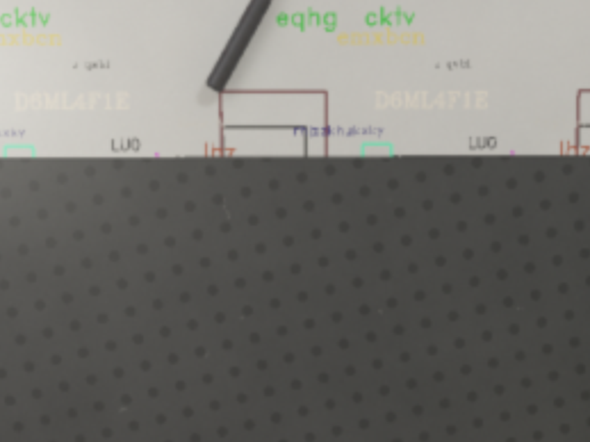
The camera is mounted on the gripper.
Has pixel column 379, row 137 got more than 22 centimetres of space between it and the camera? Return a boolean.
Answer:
true
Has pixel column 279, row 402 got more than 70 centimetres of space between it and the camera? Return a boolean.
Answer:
false
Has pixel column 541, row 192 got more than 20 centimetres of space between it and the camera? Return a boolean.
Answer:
true
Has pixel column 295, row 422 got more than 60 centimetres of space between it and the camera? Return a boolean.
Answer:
false
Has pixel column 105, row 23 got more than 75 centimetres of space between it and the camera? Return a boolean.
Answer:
false
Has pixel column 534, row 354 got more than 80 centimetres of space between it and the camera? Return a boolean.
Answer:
false
